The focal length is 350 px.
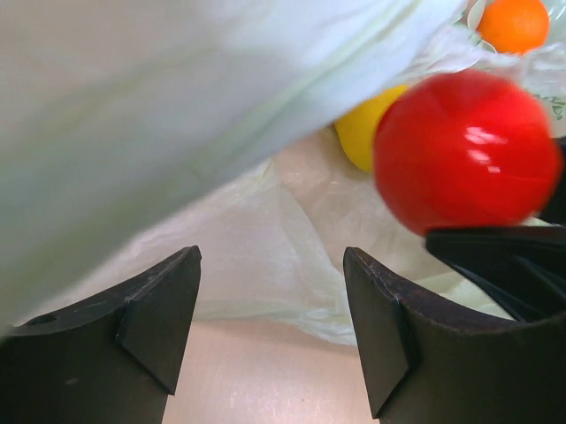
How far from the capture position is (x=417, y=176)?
0.461 ft

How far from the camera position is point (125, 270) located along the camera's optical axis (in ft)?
0.761

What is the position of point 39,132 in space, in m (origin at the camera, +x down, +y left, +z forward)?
(-0.056, 0.161, 0.224)

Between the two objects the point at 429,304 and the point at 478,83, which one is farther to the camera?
the point at 478,83

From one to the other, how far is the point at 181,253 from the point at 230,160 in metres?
0.151

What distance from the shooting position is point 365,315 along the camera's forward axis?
115mm

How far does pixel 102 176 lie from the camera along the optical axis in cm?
23.0

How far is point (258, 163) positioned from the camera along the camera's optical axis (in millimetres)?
286

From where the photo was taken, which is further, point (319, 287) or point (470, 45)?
point (470, 45)

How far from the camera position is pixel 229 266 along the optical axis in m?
0.261

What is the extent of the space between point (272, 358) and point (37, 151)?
21.5cm

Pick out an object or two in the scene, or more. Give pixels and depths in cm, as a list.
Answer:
- red fruit [464,150]: 12.8 cm

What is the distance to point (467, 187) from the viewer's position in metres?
0.130

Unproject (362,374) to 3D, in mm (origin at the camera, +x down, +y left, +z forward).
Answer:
(131, -64, 288)

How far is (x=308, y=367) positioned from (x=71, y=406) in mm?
229

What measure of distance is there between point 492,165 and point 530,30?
1.113 feet

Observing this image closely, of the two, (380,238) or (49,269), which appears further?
(380,238)

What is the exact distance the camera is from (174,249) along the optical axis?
24.7cm
